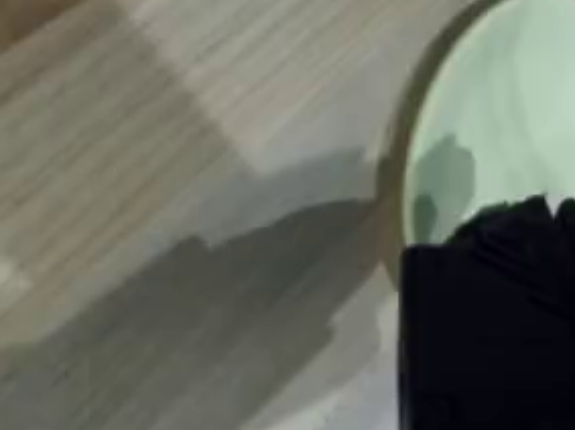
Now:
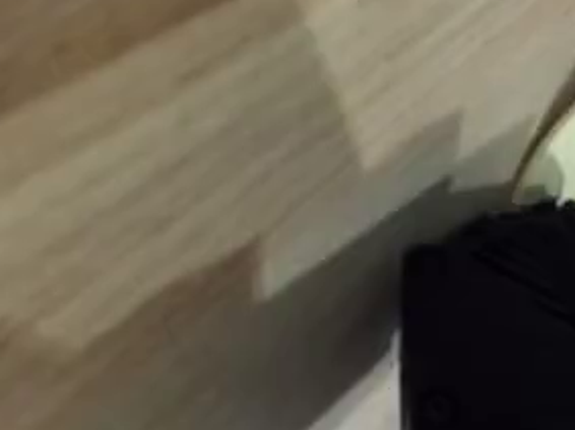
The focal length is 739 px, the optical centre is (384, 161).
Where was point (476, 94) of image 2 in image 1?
[327, 75]
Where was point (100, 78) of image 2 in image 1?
out of view
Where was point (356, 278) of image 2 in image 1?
[255, 238]
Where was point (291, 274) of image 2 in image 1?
[173, 236]
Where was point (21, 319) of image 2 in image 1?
out of view
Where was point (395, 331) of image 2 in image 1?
[333, 285]
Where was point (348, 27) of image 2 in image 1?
[140, 45]
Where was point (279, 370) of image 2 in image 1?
[198, 315]
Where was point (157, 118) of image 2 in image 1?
out of view
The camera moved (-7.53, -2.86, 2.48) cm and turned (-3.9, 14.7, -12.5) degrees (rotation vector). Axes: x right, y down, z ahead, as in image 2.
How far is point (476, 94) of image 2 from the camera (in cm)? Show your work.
Match in image 1: (327, 75)
Lens distortion: small
With the camera's turn undone = (327, 75) rotated by (3.9, -14.7, 12.5) degrees = (155, -15)
Parallax in x = 155 - 476 = -321 px
Pixels from centre = 155 - 384 = -229 px
Depth = (focal length * move right - pixels from centre * move ahead) / parallax = (739 * (-7.53) - (-229) * 2.48) / (-321) = (-5564.67 - (-567.92)) / (-321) = -4996.75 / (-321) = 15.6 cm
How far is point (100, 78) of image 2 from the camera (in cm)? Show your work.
Match in image 1: out of view, so can't triangulate
Depth ≈ 7.9 cm
